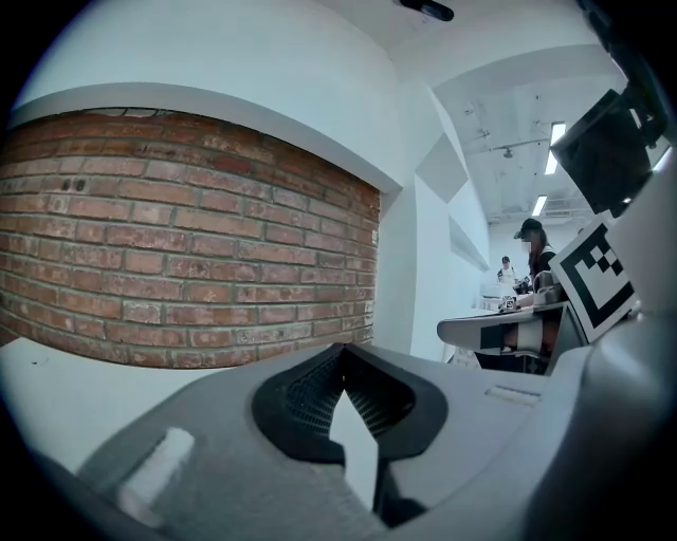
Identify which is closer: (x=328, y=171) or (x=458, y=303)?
(x=328, y=171)

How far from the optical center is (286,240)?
1.458 feet

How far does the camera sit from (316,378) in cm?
7.5

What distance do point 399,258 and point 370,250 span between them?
0.407 feet

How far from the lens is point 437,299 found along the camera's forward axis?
65.0 centimetres

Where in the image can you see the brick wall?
(190,244)

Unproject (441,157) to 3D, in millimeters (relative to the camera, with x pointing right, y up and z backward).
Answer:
(433, 473, -530)

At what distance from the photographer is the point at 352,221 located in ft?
1.971

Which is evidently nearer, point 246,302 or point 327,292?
point 246,302

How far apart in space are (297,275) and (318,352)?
0.391 m

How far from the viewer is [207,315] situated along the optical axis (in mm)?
317

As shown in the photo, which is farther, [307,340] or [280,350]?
[307,340]

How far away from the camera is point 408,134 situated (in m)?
0.563

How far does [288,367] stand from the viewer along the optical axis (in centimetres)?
7.4

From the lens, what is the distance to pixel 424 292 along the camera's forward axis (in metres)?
0.576

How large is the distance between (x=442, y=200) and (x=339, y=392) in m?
0.954

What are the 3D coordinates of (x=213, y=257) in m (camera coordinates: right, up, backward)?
(-0.308, 0.028, -0.328)

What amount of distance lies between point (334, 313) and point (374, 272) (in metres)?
0.257
